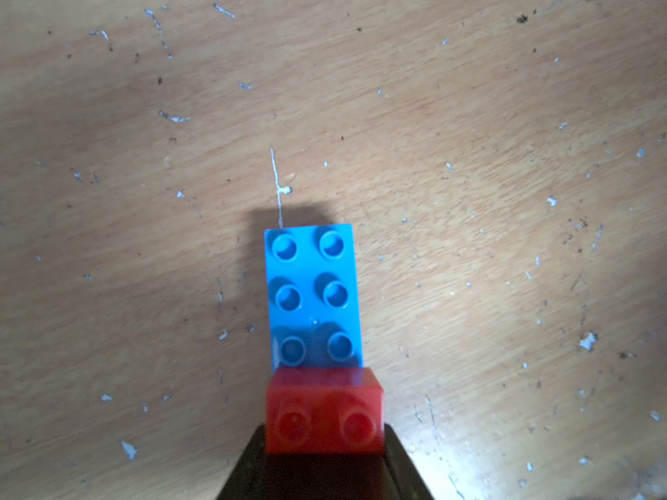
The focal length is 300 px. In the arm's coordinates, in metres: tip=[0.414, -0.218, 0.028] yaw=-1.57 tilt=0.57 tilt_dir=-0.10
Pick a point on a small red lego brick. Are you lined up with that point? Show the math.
Small red lego brick: pixel (323, 403)
Where the gripper would land: (317, 438)
Gap right in the picture: about 0.001 m
Gap up in the picture: about 0.014 m
Picture right, in the arm's axes = (cos(yaw), sin(yaw)) = (cos(-1.57), sin(-1.57)) = (0.001, -1.000)
Picture up, in the arm's axes = (-sin(yaw), cos(yaw)) = (1.000, 0.001)
Move = gap right * picture right + gap up * picture up = 0.001 * (0.001, -1.000) + 0.014 * (1.000, 0.001) = (0.014, -0.001) m
Target = tip + move = (0.414, -0.218) + (0.014, -0.001) = (0.428, -0.219) m
Distance to move = sqrt(0.014^2 + (-0.001)^2) = 0.014 m
Lined up (within 0.02 m)? 0.014 < 0.02, so yes
